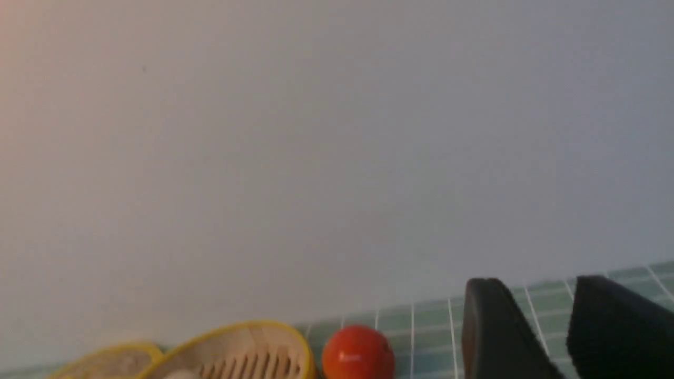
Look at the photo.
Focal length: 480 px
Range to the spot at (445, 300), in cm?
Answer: 62.8 cm
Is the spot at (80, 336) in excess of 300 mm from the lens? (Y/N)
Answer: Y
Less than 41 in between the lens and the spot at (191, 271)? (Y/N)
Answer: Y
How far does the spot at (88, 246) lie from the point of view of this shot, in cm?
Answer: 64.3 cm
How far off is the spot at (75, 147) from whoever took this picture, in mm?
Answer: 582 mm
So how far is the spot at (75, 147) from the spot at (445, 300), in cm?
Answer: 50.2 cm
